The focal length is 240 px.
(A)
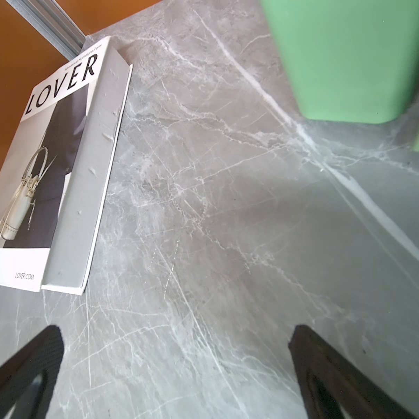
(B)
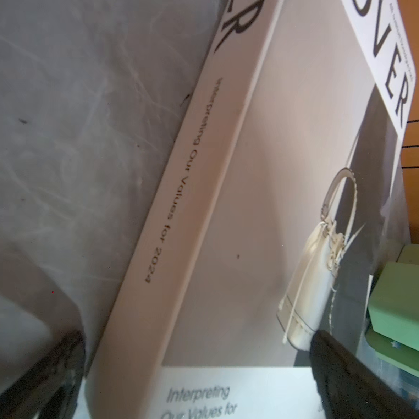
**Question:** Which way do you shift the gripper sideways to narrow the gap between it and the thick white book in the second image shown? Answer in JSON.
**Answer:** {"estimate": "right"}

